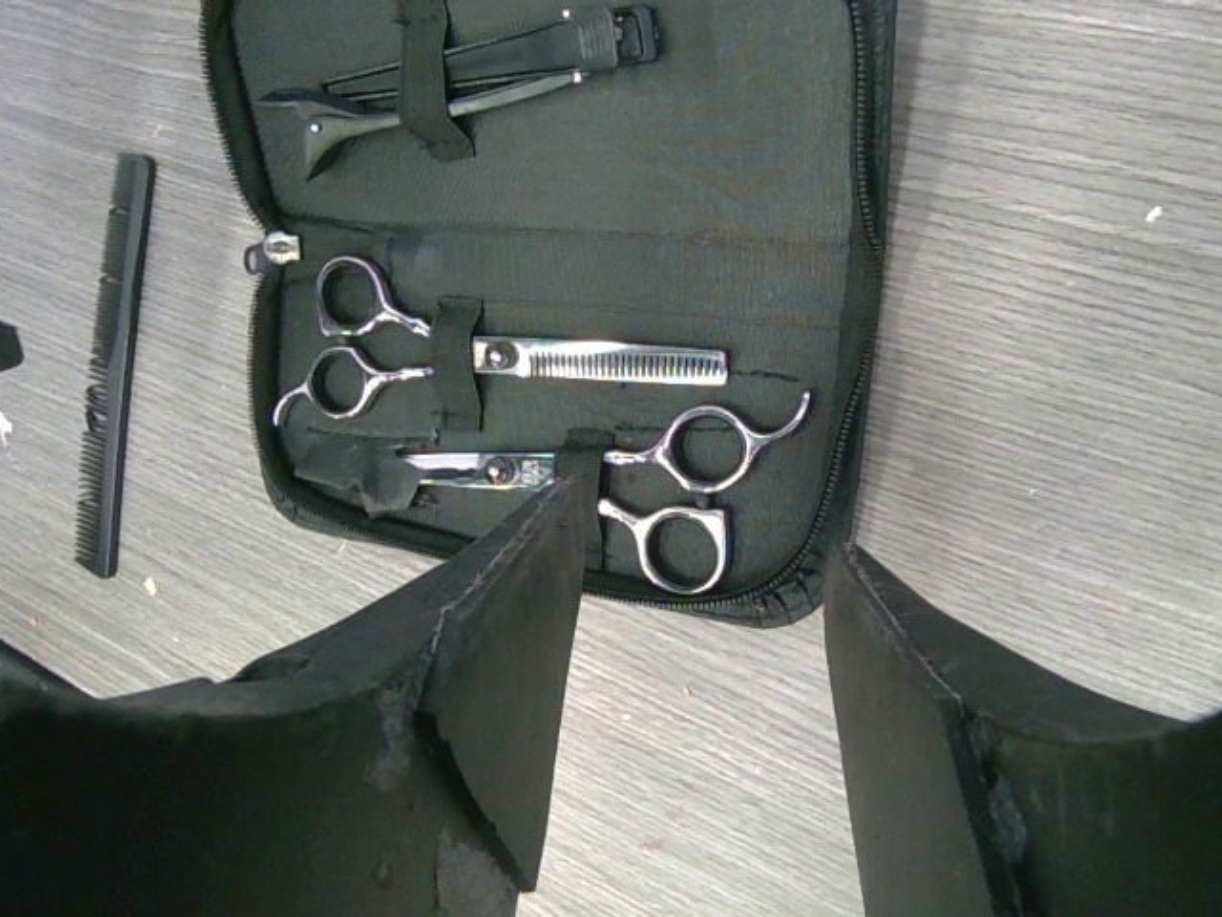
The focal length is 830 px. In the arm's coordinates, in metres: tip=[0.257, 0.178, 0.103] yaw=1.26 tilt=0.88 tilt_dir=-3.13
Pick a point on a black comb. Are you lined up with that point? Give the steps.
Black comb: pixel (134, 172)
Spot straight below the gripper: (808, 504)
Error right in the image ≈ -0.265 m
Error up in the image ≈ 0.116 m
Image right, in the arm's axes = (cos(yaw), sin(yaw)) = (cos(1.26), sin(1.26)) = (0.306, 0.952)
Image up, in the arm's axes = (-sin(yaw), cos(yaw)) = (-0.952, 0.306)
Move = error right × image right + error up × image up = -0.265 × (0.306, 0.952) + 0.116 × (-0.952, 0.306) = (-0.192, -0.217) m
New position = tip + move = (0.257, 0.178) + (-0.192, -0.217) = (0.065, -0.039) m
Length of the move = √((-0.192)² + (-0.217)²) = 0.290 m
Lined up (within 0.02 m)? 0.290 ≥ 0.02, so no
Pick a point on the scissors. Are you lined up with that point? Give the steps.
Scissors: pixel (459, 469)
Spot straight below the gripper: (808, 504)
Error right in the image ≈ -0.113 m
Error up in the image ≈ 0.007 m
Image right, in the arm's axes = (cos(yaw), sin(yaw)) = (cos(1.26), sin(1.26)) = (0.306, 0.952)
Image up, in the arm's axes = (-sin(yaw), cos(yaw)) = (-0.952, 0.306)
Move = error right × image right + error up × image up = -0.113 × (0.306, 0.952) + 0.007 × (-0.952, 0.306) = (-0.041, -0.105) m
New position = tip + move = (0.257, 0.178) + (-0.041, -0.105) = (0.216, 0.073) m
Length of the move = √((-0.041)² + (-0.105)²) = 0.113 m
Lined up (within 0.02 m)? 0.113 ≥ 0.02, so no
